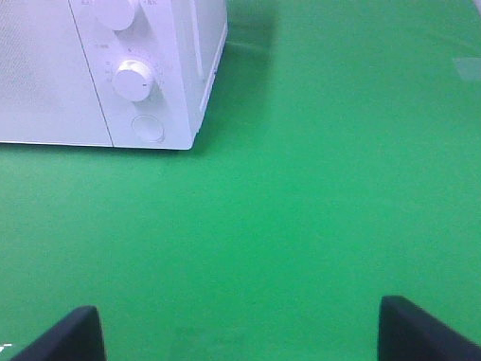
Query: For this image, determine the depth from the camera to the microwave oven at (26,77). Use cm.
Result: 48.8 centimeters
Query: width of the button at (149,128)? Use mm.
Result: 34 millimeters
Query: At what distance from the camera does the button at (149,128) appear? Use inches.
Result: 20.1 inches
